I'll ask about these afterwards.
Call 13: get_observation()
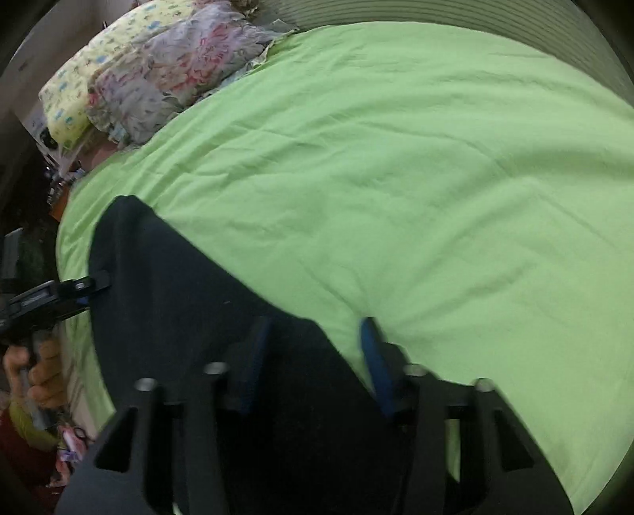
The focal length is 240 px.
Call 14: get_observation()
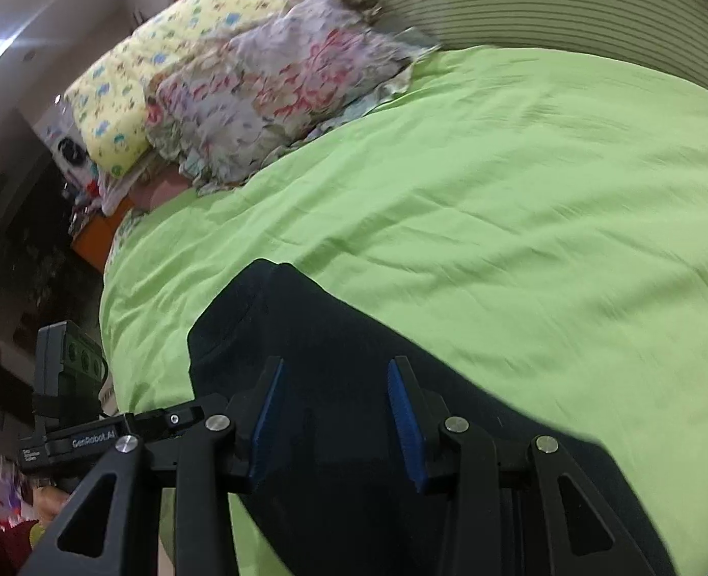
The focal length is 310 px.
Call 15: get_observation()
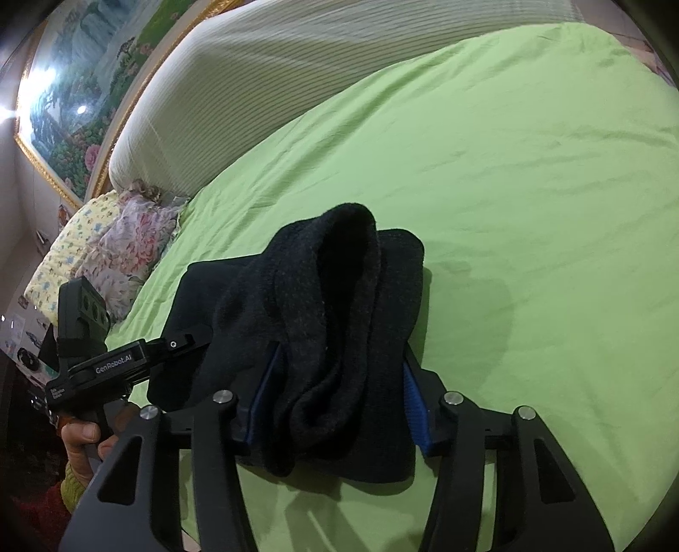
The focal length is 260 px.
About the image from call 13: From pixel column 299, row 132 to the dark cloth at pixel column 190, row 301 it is 5.8 inches.
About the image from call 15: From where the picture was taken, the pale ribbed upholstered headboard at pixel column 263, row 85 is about 15.7 inches away.
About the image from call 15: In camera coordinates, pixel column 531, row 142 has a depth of 5.9 inches.
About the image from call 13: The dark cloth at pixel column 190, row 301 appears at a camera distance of 5.3 inches.
